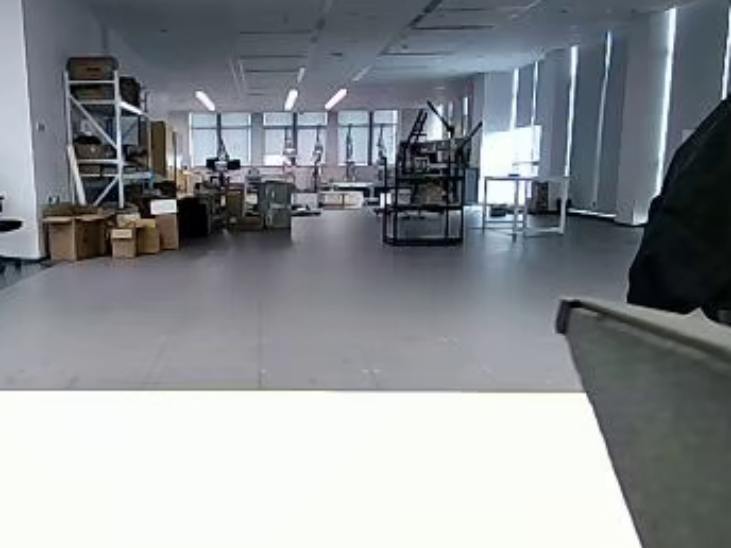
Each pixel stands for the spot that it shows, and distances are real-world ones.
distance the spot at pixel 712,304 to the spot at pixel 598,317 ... 114.0cm
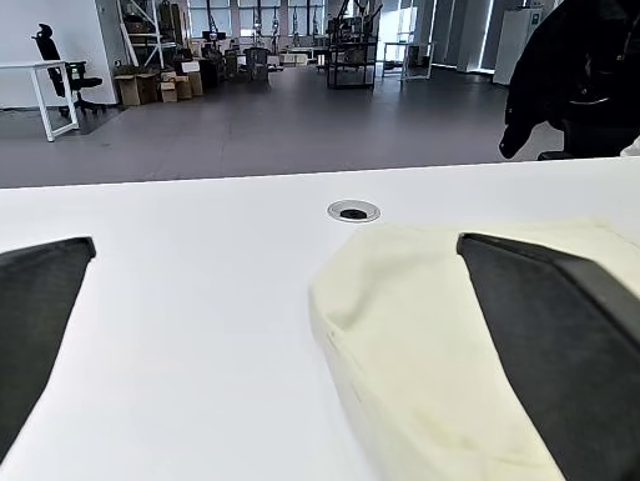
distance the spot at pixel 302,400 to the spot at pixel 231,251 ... 20.1cm
